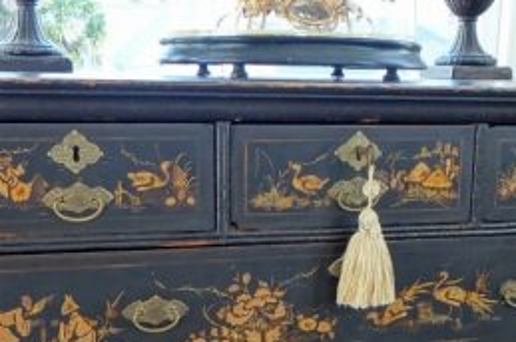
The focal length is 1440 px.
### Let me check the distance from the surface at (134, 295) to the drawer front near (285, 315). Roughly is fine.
0.2 m.

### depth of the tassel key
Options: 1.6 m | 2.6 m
1.6 m

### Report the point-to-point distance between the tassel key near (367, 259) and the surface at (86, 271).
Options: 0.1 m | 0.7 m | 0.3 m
0.3 m

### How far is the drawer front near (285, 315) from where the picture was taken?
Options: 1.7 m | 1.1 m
1.7 m

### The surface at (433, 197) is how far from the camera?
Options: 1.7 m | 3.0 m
1.7 m

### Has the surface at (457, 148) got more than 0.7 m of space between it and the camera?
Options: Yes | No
Yes

